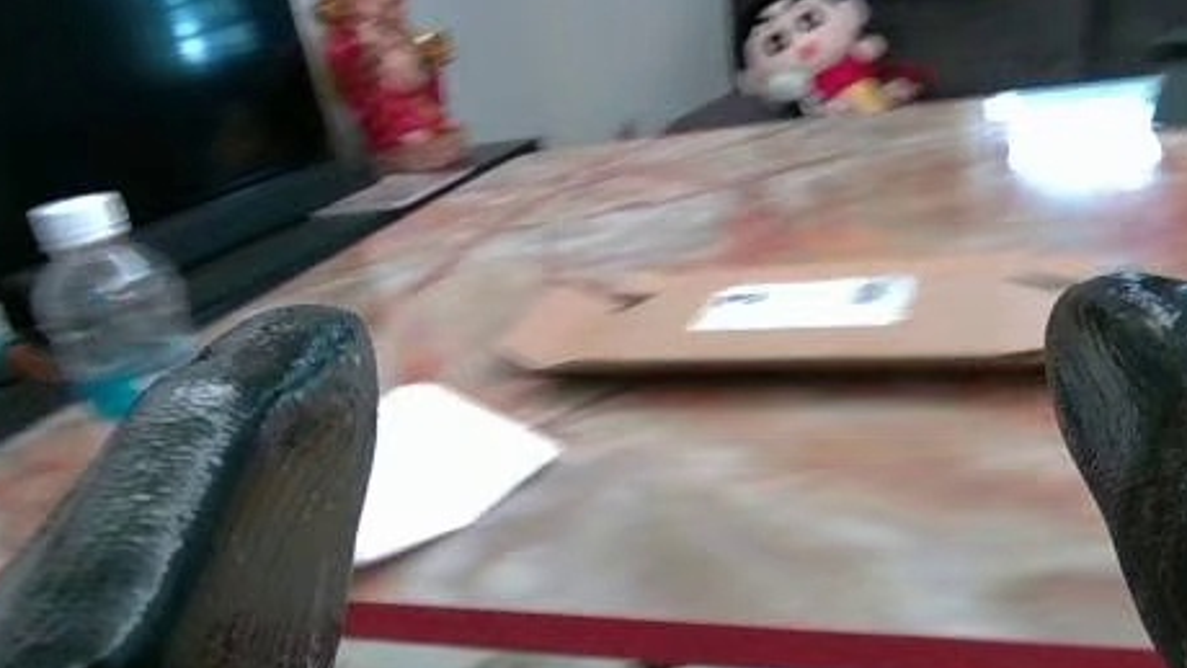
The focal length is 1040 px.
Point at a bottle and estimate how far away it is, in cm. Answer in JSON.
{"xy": [112, 305], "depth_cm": 44.6}
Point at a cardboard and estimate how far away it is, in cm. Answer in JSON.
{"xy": [953, 310], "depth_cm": 46.5}
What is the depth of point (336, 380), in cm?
8.3
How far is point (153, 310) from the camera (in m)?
0.462
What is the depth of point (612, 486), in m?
0.397
